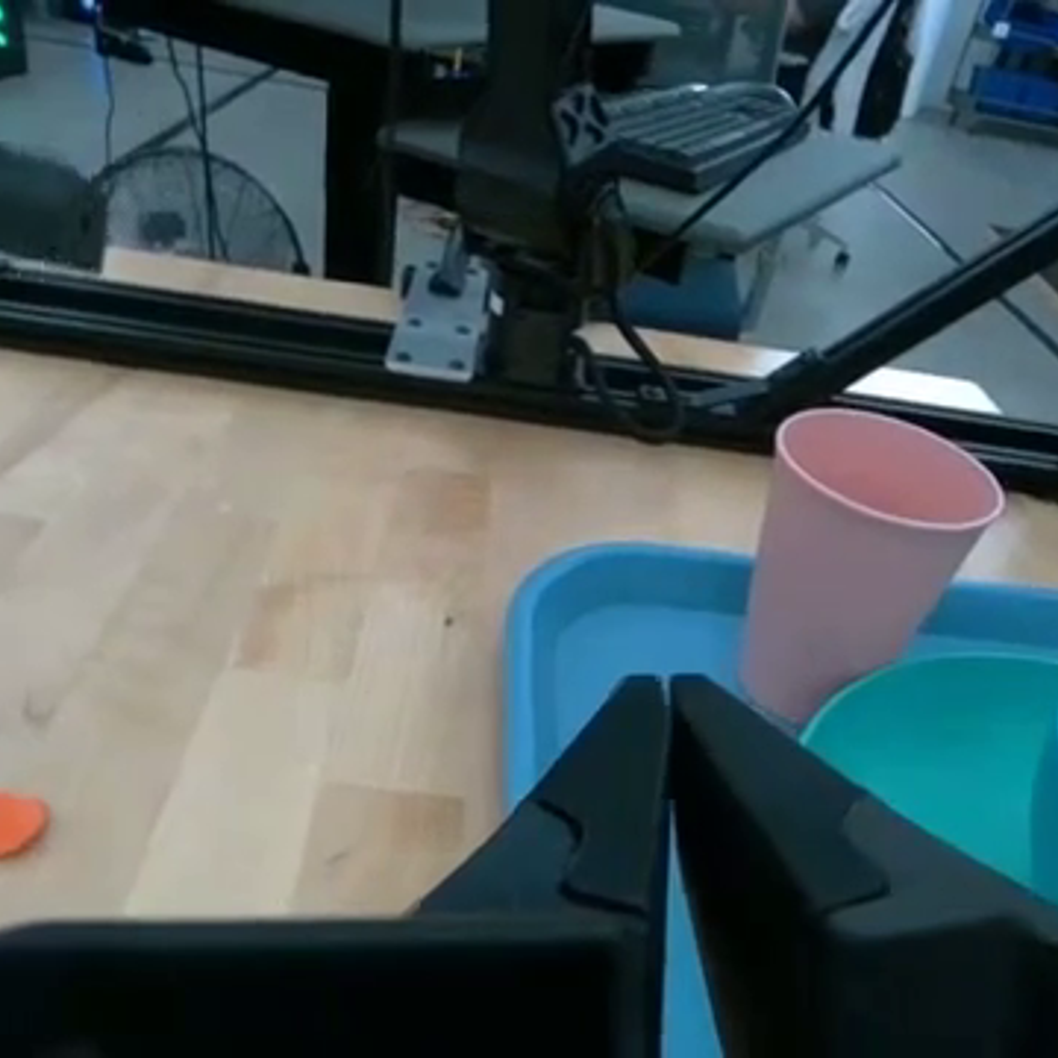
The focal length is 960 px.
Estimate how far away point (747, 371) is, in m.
0.65
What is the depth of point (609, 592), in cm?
42.0
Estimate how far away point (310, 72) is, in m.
0.87
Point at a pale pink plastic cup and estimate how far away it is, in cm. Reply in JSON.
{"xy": [856, 574], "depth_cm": 33.2}
